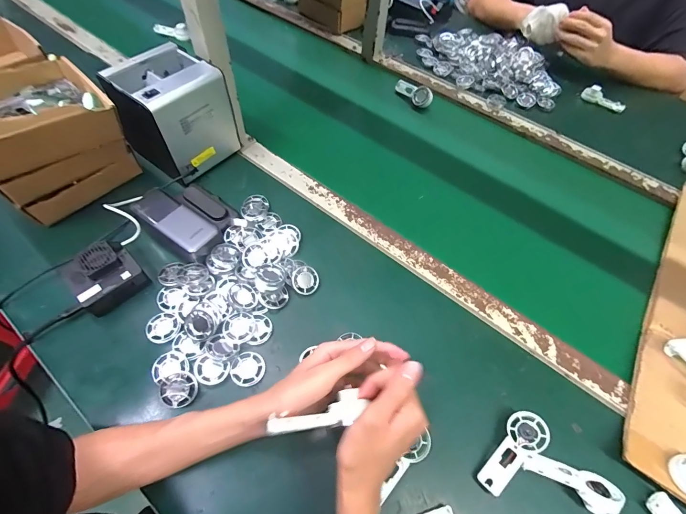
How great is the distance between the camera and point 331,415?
0.303 meters

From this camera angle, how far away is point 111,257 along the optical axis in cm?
43.7

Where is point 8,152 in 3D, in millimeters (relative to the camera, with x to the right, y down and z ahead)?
(-385, -120, 396)

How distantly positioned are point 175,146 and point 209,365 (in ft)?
1.041

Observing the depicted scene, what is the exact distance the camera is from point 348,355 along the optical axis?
32.2cm

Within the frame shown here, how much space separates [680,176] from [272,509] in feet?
2.976

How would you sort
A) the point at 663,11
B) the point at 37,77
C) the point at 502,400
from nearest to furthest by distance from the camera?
the point at 502,400
the point at 37,77
the point at 663,11

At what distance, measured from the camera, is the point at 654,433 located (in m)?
0.387

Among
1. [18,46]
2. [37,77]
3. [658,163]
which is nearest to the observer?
[37,77]

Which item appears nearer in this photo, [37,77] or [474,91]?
[37,77]

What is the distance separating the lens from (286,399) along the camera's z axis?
0.306 m

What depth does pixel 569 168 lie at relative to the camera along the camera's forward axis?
68.2 centimetres

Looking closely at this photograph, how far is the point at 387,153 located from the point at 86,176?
47.4 centimetres

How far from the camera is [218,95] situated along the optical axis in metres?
0.511

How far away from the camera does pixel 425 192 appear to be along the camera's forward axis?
1.968ft

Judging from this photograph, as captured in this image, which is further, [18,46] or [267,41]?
[267,41]

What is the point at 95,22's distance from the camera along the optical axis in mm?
992

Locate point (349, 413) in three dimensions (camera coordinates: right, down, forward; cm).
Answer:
(0.6, 13.9, 30.4)

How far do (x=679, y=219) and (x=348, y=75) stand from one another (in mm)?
704

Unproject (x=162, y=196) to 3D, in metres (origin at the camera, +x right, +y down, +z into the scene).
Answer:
(-0.256, -0.086, 0.487)

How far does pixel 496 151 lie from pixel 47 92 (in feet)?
2.534

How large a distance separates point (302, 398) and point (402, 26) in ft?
3.090

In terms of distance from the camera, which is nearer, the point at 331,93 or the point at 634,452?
the point at 634,452
